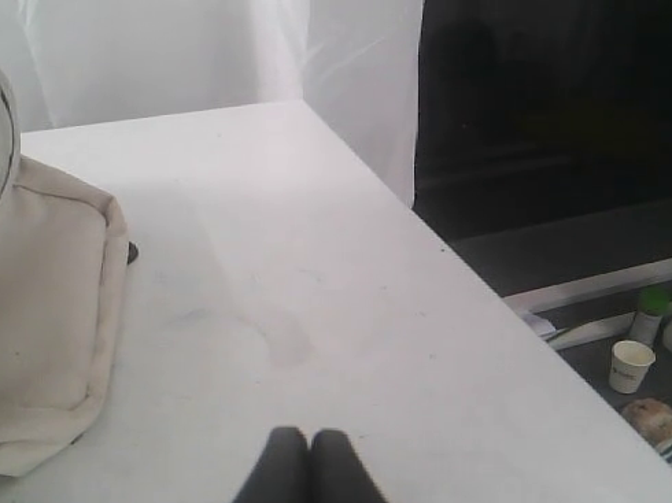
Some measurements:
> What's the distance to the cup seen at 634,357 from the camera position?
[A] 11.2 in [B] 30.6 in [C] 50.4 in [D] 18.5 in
C
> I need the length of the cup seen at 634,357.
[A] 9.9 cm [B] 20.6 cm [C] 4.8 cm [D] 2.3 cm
A
